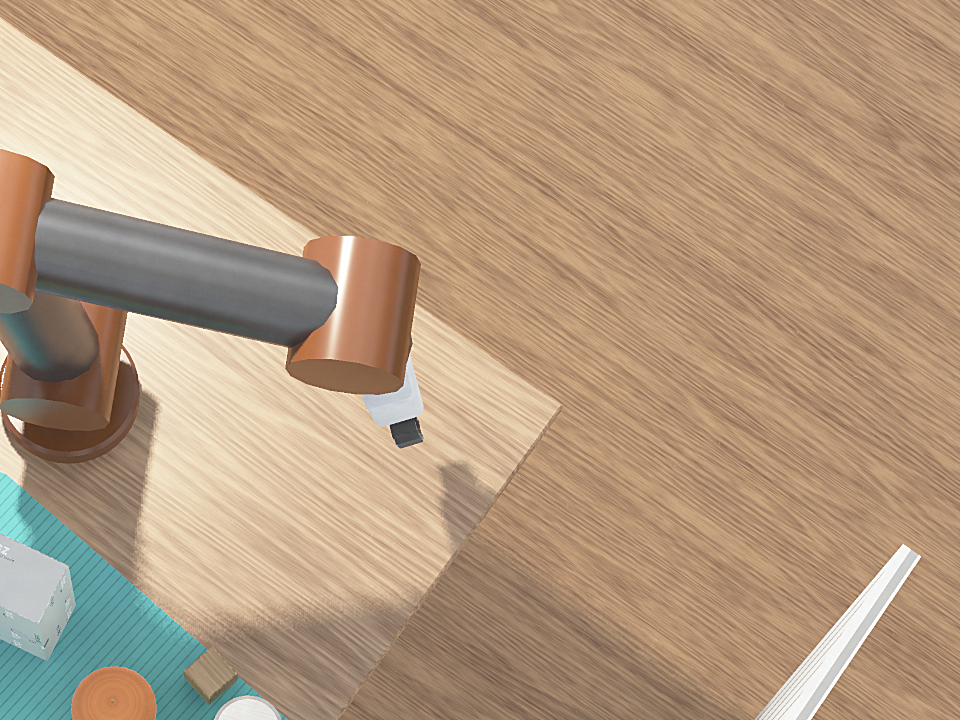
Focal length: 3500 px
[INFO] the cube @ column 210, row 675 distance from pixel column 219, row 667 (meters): 0.01
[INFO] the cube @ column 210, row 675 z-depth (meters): 3.33
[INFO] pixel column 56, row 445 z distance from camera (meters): 3.38
